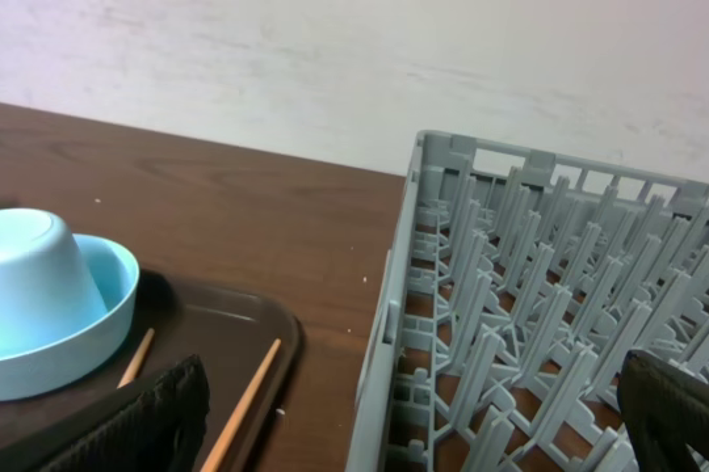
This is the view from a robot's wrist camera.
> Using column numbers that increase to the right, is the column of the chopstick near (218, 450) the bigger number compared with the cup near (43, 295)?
yes
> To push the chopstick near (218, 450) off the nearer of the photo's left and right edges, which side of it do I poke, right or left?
right
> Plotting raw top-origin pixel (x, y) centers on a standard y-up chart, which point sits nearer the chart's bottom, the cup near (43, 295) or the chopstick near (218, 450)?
the cup
